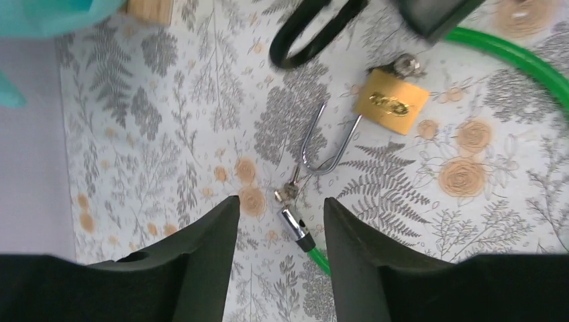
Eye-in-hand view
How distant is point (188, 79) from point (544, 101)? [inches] approx. 14.6 in
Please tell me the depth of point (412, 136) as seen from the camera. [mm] approx. 285 mm
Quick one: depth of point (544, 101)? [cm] approx. 24.1 cm
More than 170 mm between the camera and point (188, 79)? yep
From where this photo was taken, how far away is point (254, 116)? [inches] approx. 13.6 in
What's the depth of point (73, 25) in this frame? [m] approx. 0.240 m
